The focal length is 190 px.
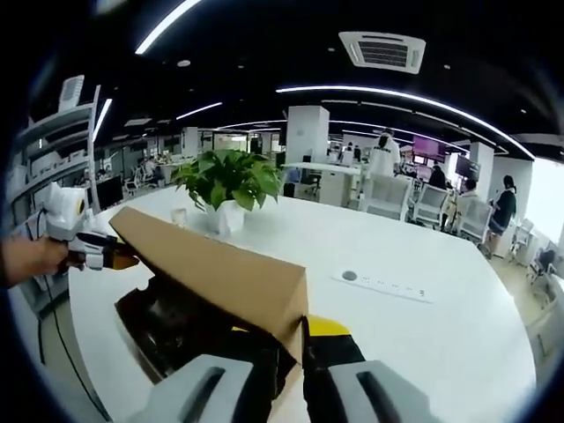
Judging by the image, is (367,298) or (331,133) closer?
(367,298)

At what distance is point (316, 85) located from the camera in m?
3.237

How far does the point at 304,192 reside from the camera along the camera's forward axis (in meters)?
4.170

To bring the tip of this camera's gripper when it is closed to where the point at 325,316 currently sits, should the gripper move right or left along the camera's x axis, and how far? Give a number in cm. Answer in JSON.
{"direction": "right", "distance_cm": 6.2}

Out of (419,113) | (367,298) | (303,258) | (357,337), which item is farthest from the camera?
(419,113)

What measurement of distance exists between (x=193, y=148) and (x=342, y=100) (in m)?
5.217

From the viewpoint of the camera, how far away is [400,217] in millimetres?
1782

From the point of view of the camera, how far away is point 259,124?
5524mm

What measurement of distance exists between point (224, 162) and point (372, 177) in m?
1.722

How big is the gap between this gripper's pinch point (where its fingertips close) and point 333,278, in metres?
0.350

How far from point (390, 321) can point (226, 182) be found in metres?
0.585

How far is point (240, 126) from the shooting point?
5.537m

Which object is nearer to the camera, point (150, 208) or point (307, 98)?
point (150, 208)

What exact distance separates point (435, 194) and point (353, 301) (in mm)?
2465

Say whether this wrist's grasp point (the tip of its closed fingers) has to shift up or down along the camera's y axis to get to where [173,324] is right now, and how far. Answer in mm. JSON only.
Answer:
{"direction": "down", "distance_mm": 94}

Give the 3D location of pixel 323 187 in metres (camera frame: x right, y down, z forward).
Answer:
(0.606, -0.705, 3.174)

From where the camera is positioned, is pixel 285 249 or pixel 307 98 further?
pixel 307 98

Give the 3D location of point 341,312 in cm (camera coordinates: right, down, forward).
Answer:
(10.8, 17.7, 34.8)

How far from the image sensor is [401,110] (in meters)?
3.841

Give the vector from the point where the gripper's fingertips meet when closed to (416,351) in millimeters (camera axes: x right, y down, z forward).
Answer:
(231, 180, 105)

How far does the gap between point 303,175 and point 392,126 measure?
383.0 cm

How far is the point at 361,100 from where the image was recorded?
406.4 cm

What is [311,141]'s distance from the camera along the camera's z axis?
5.011 metres

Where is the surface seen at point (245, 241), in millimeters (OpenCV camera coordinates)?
(-147, 46, 613)

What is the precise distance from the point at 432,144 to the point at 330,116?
418.6 centimetres

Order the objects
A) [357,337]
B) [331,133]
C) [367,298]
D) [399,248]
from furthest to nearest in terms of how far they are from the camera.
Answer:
[331,133]
[399,248]
[367,298]
[357,337]

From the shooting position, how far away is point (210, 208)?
0.618m
